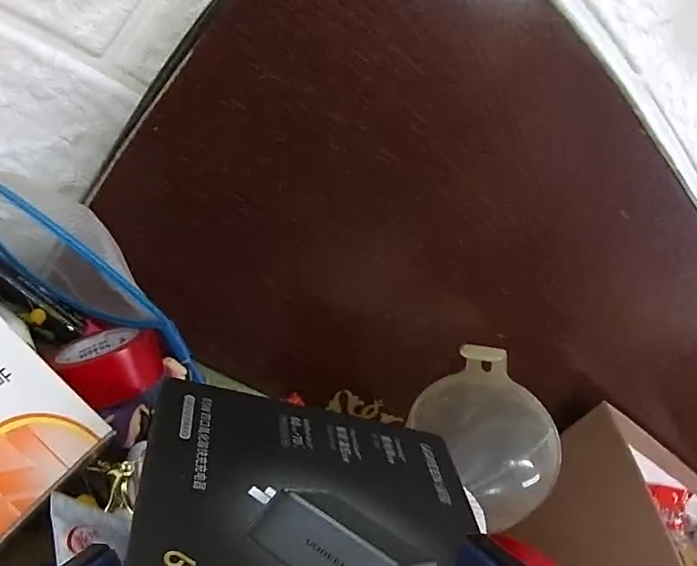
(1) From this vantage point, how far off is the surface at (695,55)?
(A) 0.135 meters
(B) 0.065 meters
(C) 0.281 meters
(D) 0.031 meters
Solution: (C) 0.281 meters
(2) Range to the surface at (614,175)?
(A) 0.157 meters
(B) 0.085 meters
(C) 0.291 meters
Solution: (C) 0.291 meters
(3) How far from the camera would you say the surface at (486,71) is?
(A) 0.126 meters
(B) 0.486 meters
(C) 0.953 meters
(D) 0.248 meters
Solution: (D) 0.248 meters
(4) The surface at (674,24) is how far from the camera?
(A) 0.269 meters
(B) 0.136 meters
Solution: (A) 0.269 meters
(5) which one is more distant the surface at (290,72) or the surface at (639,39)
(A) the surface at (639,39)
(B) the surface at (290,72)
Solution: (A) the surface at (639,39)
